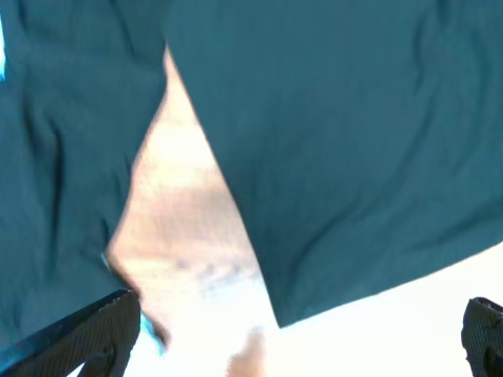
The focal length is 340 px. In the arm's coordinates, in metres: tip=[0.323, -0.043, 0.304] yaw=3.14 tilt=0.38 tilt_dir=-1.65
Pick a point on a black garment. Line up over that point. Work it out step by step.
Black garment: at (419, 122)
Going straight down, the gripper lands at: (293, 198)
Offset right in the picture: about 0.147 m
Offset up in the picture: about 0.091 m
Picture right, in the arm's axes = (cos(yaw), sin(yaw)) = (cos(3.14), sin(3.14)) = (-1.000, 0.002)
Picture up, in the arm's axes = (-sin(yaw), cos(yaw)) = (-0.002, -1.000)
Move = offset right * picture right + offset up * picture up = 0.147 * (-1.000, 0.002) + 0.091 * (-0.002, -1.000) = (-0.147, -0.091) m
Goal = tip + move = (0.323, -0.043) + (-0.147, -0.091) = (0.176, -0.134) m
Length of the move = sqrt((-0.147)^2 + (-0.091)^2) = 0.173 m
Lined up already (within 0.02 m)? 0.173 >= 0.02, so no
